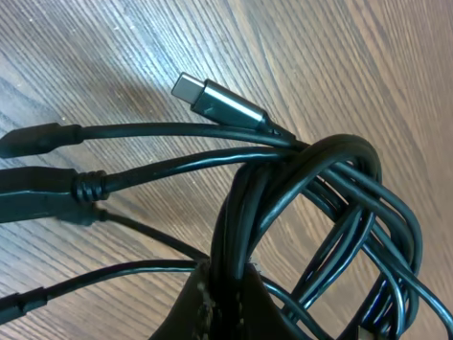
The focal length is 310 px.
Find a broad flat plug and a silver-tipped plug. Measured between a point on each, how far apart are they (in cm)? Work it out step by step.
Broad flat plug: pixel (14, 193), depth ~ 10.3 cm
Silver-tipped plug: pixel (215, 101), depth ~ 9.5 cm
Gap in the image plane ~ 7.4 cm
Depth gap = 10.3 - 9.5 = 0.8 cm
Total distance = sqrt(gap in the image plane**2 + depth gap**2) = sqrt(7.4**2 + 0.8**2) = 7.4 cm
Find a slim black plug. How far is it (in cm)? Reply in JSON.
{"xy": [29, 141], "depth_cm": 10.6}
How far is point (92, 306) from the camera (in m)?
0.27
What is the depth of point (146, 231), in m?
0.26
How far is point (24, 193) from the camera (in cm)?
10.3
